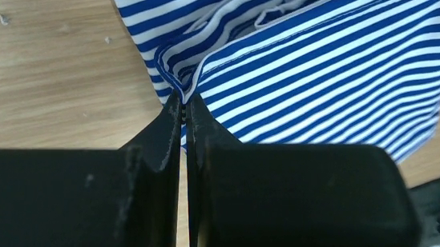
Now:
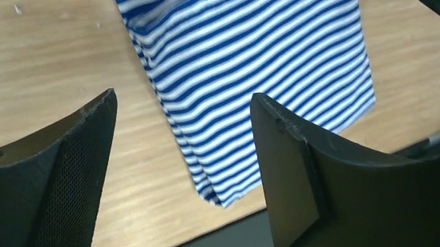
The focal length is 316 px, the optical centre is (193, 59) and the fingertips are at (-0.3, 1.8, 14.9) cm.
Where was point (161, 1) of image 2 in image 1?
[185, 28]
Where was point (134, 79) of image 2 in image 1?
[145, 103]
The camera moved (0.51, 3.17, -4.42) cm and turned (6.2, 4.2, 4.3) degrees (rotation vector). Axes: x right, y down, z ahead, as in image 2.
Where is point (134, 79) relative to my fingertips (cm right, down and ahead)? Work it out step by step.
Match in image 1: (145, 103)
Lens distortion: small
Corrected for the turn = (145, 103) rotated by (-6.2, -4.2, -4.3) degrees = (125, 144)
Disparity in y = 144 - 79 = 65 px
Pixels from centre = 144 - 59 = 85 px
Depth = (focal length × move down - pixels from centre × move ahead) / disparity = (316 × 3.17 - 85 × (-4.42)) / 65 = (1001.72 - (-375.7)) / 65 = 1377.42 / 65 = 21.2 cm
Right of the camera = (x - centre x) × depth / focal length = (134 - 193) × 21.2 / 316 = -4.0 cm
Down from the camera = (y - centre y) × depth / focal length = (79 - 59) × 21.2 / 316 = 1.3 cm
From the fingertips = (right, down, depth) - fingertips = (-4.0, 1.3, 21.2) - (-0.3, 1.8, 14.9) = (-3.7, -0.5, 6.3) cm
Between the fingers? no
